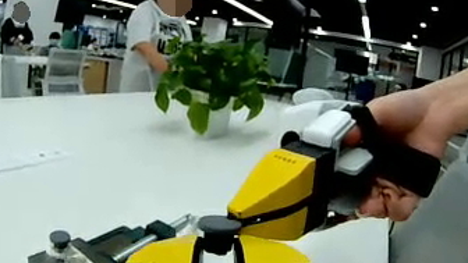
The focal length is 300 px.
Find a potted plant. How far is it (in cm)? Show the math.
Pixel: (216, 78)
Endpoints: (160, 85), (260, 90)
Size in the image = √((260 - 160)² + (90 - 85)²) = 100 px
Physical size ≈ 28.3 cm
Distance = focal length · physical size / size in the image = 300 · 28.3 / 100 = 84.9 cm
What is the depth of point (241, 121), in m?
1.142
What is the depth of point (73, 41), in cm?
348.7
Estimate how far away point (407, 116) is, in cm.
19.8
